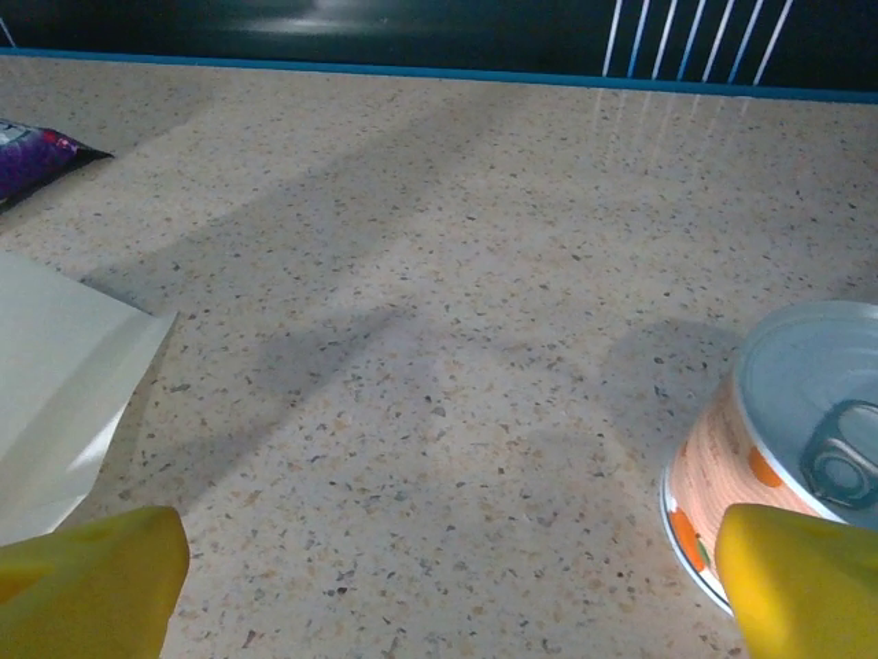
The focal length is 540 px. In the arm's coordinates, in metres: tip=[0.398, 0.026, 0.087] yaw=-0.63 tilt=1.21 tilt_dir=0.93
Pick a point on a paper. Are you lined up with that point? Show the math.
Paper: at (77, 349)
Going straight down, the gripper lands at: (446, 647)
Offset right in the picture ≈ -0.153 m
Offset up in the picture ≈ 0.109 m
Picture right, in the arm's axes = (cos(yaw), sin(yaw)) = (cos(-0.63), sin(-0.63)) = (0.808, -0.589)
Picture up, in the arm's axes = (-sin(yaw), cos(yaw)) = (0.589, 0.808)
Move = offset right × picture right + offset up × picture up = -0.153 × (0.808, -0.589) + 0.109 × (0.589, 0.808) = (-0.059, 0.178) m
Goal = tip + move = (0.398, 0.026) + (-0.059, 0.178) = (0.339, 0.204) m
Distance to move = √((-0.059)² + 0.178²) = 0.188 m
Lined up (within 0.02 m)? 0.188 ≥ 0.02, so no
